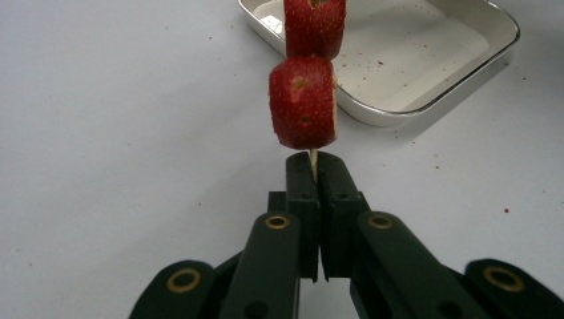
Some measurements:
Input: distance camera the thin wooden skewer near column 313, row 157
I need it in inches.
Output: 3.7 in
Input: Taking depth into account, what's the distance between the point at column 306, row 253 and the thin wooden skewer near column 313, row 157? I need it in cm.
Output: 3.2 cm
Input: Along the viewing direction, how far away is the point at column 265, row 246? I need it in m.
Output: 0.062 m
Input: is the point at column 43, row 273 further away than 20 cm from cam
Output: no
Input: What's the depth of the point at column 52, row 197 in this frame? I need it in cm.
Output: 13.1 cm
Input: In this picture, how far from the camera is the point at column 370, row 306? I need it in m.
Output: 0.065 m
